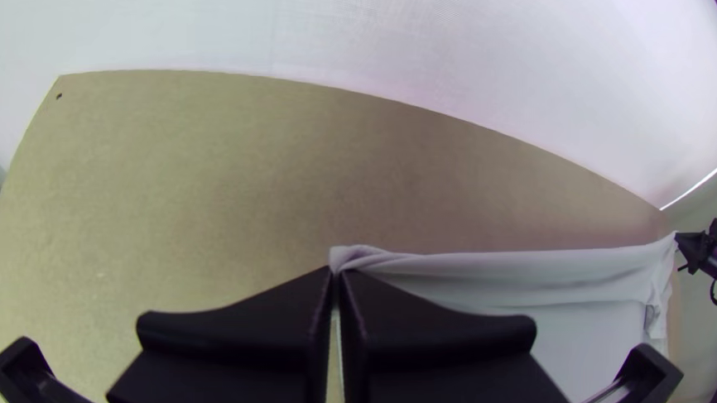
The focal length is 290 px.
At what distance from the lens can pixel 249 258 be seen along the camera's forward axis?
0.130 meters

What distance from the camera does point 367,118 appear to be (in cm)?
18.6

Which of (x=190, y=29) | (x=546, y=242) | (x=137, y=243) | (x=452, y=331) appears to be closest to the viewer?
(x=452, y=331)

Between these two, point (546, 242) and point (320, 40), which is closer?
point (320, 40)

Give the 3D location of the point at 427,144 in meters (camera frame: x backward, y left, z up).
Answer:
(-0.193, -0.048, 0.039)

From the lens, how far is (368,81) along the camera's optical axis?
196 mm

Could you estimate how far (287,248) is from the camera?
0.138 meters

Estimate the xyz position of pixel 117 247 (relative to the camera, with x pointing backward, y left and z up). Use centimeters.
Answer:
(-10.8, 12.4, -2.5)

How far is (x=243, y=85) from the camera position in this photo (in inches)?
6.68

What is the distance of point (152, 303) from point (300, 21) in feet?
0.590

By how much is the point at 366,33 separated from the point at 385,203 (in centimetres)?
10.9

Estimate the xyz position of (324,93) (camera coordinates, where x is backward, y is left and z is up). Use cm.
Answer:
(-18.5, 2.3, 7.4)

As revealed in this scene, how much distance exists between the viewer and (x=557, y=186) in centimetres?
22.9

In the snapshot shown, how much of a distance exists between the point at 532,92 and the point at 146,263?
29.6 centimetres

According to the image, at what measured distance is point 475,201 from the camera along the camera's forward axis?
0.186 m

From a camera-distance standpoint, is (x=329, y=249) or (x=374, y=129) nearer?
(x=329, y=249)

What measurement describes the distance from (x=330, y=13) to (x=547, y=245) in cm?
23.1

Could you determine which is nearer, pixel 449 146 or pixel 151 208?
pixel 151 208

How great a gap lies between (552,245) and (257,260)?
0.220 m

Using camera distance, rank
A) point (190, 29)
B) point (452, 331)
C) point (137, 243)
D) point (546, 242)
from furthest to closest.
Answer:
point (546, 242), point (190, 29), point (137, 243), point (452, 331)

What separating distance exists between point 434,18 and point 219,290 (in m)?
0.197

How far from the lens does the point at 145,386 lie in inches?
1.07

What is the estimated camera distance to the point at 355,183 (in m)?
0.164
